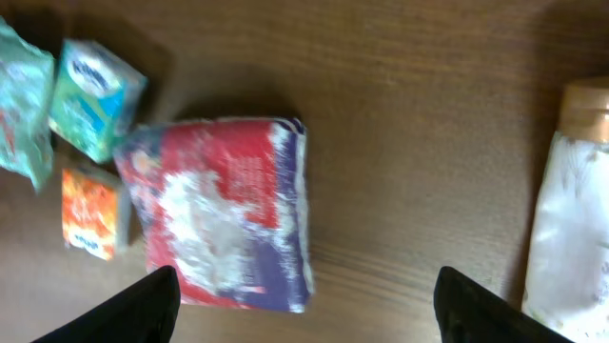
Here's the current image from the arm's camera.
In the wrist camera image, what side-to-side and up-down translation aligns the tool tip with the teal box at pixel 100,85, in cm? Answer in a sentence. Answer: For a straight-on approach to the teal box at pixel 100,85, shift the end effector 14.7 cm left and 3.5 cm up.
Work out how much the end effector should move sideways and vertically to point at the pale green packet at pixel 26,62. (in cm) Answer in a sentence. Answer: The alignment correction needed for the pale green packet at pixel 26,62 in the gripper frame is 19.8 cm left and 5.0 cm up.
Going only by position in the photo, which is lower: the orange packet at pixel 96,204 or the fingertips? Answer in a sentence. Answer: The fingertips are lower in the photo.
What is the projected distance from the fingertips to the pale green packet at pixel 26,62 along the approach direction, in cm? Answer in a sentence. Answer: The remaining forward travel before the fingers are even with the pale green packet at pixel 26,62 is 15.8 cm.
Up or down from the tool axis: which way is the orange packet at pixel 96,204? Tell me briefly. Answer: Go down.
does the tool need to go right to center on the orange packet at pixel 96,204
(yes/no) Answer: No
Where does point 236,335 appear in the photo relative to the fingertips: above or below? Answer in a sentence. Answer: Point 236,335 appears below the fingertips in the photo.
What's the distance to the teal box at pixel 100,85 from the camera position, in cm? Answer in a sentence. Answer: The estimated depth of the teal box at pixel 100,85 from the camera is 22.2 cm.
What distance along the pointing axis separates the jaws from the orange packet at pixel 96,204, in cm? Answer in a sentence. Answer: The approach-axis offset between the TCP and the orange packet at pixel 96,204 is 14.9 cm.
